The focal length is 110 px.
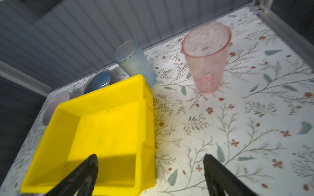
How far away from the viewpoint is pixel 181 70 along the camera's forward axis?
1.250ft

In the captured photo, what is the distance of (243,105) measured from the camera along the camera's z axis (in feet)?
0.872

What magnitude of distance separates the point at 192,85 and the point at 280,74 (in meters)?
0.188

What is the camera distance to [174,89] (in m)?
0.357

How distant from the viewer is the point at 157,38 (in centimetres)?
51.5

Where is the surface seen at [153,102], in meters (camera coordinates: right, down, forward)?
(-0.014, 0.012, 0.357)

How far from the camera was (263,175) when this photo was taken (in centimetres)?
20.6

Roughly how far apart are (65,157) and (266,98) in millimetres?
603

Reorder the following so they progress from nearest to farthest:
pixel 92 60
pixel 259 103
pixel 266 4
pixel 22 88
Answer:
pixel 259 103 → pixel 266 4 → pixel 92 60 → pixel 22 88

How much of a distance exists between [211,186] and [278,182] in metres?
0.202

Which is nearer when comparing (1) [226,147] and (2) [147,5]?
(1) [226,147]

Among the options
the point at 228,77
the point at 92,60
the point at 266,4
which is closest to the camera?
the point at 228,77

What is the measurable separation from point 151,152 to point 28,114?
2.761ft

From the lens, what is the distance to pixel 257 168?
0.213 metres

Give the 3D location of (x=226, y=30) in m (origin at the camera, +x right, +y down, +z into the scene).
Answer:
(0.122, -0.111, 0.203)

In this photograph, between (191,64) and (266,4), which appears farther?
(266,4)

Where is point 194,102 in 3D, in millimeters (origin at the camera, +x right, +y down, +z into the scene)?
(100, 11, 315)

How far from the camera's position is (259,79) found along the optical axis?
278 mm

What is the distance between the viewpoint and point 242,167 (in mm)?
220

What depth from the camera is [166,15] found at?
440mm

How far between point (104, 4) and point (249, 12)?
1.621 ft

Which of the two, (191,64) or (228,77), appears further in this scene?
(228,77)

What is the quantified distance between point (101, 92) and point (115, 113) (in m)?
0.094
